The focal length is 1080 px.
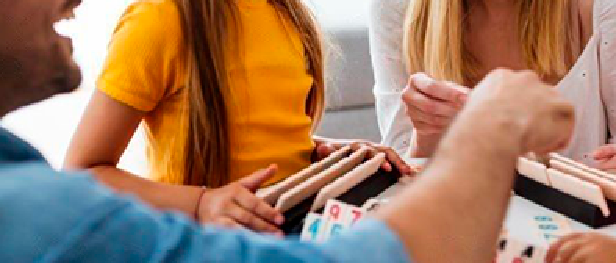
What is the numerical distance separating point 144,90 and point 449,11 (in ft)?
2.57

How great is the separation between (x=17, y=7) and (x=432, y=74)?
1.35m

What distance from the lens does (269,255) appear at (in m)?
0.91

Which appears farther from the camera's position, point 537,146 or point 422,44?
point 422,44

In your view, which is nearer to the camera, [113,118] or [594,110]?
[113,118]

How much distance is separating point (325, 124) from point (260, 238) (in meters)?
2.23

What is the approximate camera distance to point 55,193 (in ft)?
2.84

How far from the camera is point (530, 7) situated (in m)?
2.24

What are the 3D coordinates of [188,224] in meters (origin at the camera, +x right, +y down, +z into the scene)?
(-0.10, 0.08, 0.92)

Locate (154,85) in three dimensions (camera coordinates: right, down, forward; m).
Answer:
(-0.25, -0.07, 1.73)

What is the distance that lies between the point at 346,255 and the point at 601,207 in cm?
67

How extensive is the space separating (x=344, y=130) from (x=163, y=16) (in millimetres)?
1521

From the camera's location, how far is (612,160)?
189 centimetres

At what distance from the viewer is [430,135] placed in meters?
1.98

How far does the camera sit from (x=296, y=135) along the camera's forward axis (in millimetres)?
1923

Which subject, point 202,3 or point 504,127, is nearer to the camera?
point 504,127

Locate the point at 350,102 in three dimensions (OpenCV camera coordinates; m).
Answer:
(0.13, -0.09, 3.22)

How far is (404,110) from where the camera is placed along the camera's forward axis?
2333 millimetres

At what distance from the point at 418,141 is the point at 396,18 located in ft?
1.51

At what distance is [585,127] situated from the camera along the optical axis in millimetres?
2252

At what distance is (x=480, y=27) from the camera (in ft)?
7.63

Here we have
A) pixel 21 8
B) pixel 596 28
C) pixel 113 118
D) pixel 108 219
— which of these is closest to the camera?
pixel 108 219

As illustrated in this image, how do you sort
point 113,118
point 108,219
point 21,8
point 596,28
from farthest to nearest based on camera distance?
point 596,28
point 113,118
point 21,8
point 108,219
